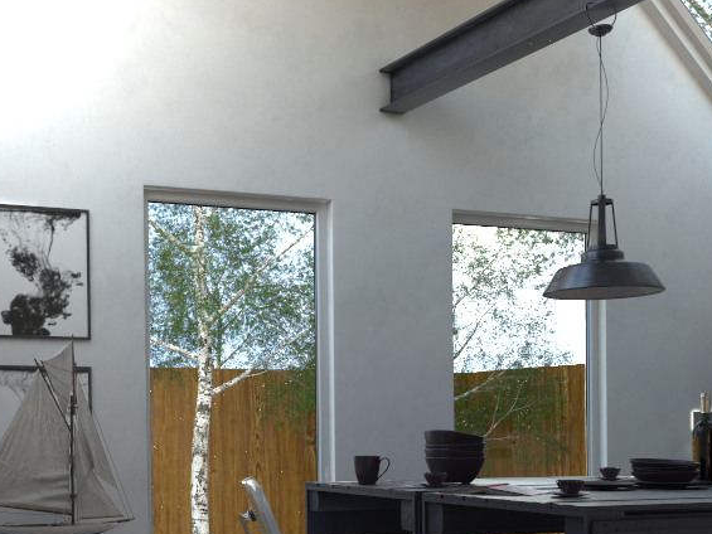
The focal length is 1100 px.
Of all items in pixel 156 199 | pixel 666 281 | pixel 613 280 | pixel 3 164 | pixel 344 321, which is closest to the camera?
pixel 613 280

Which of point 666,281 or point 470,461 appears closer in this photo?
point 470,461

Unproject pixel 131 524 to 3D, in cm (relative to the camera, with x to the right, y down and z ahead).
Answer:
(-99, 115, 480)

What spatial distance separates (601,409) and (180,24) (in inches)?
119

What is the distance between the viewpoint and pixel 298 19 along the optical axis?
561 centimetres

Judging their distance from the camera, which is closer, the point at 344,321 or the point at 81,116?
the point at 81,116

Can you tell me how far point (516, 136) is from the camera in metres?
6.20

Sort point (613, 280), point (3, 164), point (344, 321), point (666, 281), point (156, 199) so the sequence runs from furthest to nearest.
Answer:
point (666, 281)
point (344, 321)
point (156, 199)
point (3, 164)
point (613, 280)

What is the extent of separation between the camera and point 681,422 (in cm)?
656

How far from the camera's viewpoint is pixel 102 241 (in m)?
4.93

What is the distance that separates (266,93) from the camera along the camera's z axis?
5.47m

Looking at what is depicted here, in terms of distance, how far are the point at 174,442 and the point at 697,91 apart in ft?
12.1

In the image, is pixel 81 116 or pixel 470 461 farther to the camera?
pixel 81 116

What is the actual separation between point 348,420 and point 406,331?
556mm

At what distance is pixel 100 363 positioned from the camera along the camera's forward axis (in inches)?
190

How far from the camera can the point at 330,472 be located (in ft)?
17.8

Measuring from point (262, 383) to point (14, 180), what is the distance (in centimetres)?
152

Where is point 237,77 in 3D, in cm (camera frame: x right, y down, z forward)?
(-55, -89, 540)

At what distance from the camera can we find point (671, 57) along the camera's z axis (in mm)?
6822

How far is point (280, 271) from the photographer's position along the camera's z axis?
18.0 ft

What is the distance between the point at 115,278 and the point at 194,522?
120 cm

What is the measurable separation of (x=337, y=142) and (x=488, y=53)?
84 centimetres

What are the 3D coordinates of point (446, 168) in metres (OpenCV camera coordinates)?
(0.45, -0.49, 5.95)
